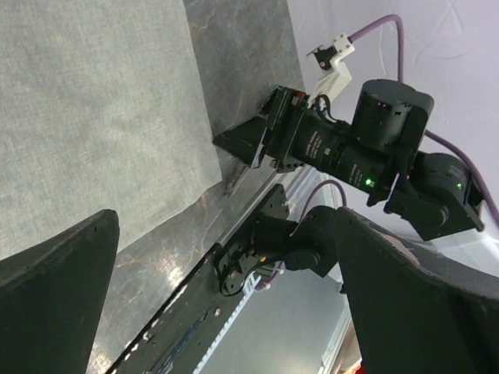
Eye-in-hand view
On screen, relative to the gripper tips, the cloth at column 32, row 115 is higher.
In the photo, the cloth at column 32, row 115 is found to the left of the gripper.
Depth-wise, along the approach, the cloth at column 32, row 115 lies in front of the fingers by 148 mm.
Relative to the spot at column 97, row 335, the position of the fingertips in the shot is higher.
